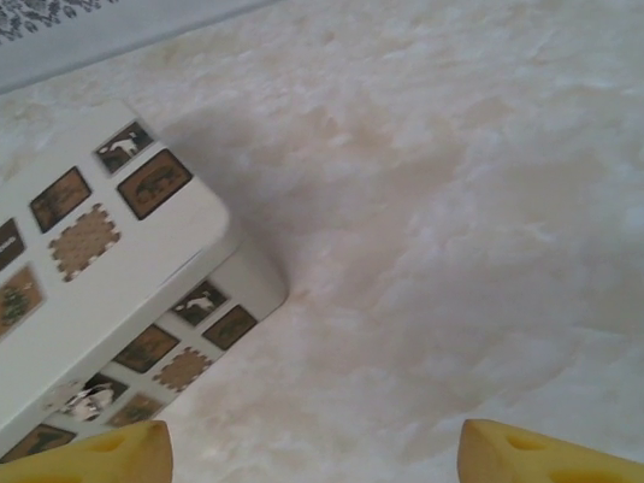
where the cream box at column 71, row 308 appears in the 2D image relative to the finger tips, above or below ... above
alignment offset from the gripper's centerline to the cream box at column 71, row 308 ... 12.3 centimeters left; 5.2 centimeters down
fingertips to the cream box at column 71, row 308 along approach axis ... 13.9 centimeters
